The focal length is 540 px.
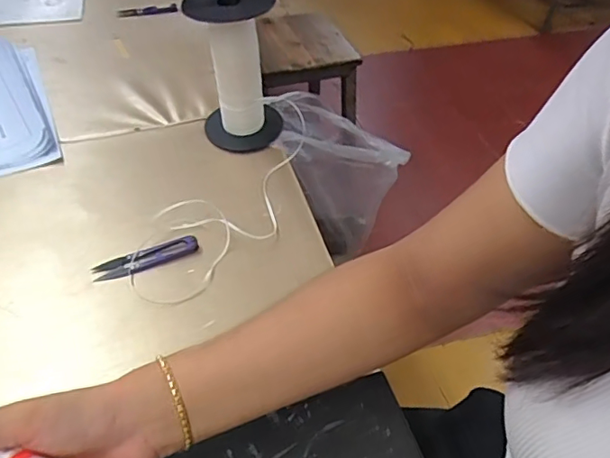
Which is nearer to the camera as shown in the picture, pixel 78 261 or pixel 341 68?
pixel 78 261

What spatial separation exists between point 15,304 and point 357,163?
1.387 feet

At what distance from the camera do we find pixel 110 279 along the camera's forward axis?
49.9 cm

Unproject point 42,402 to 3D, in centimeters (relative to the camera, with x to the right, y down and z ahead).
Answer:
(-14.6, 9.6, 29.3)

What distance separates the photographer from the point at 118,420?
307mm

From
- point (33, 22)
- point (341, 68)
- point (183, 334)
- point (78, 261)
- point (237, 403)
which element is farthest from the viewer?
point (341, 68)

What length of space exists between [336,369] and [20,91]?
57.5 cm

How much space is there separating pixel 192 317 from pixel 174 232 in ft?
0.351

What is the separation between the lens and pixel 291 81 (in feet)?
4.051

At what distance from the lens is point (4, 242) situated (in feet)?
1.733

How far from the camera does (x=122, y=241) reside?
20.82 inches

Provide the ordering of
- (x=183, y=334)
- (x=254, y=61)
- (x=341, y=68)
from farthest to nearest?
(x=341, y=68) → (x=254, y=61) → (x=183, y=334)

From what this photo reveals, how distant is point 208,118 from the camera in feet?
2.215

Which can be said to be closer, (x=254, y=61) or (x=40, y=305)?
(x=40, y=305)

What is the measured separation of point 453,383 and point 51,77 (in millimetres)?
671

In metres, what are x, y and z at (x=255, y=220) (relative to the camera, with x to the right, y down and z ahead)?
(-0.052, -0.009, 0.557)

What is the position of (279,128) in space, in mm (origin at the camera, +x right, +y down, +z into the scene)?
(-32, -125, 662)

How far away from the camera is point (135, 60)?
2.542 feet

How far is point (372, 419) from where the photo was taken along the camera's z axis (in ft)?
1.306

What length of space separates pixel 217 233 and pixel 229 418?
0.816 feet

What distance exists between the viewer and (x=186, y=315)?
47.8 centimetres

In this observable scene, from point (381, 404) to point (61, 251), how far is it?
338 millimetres
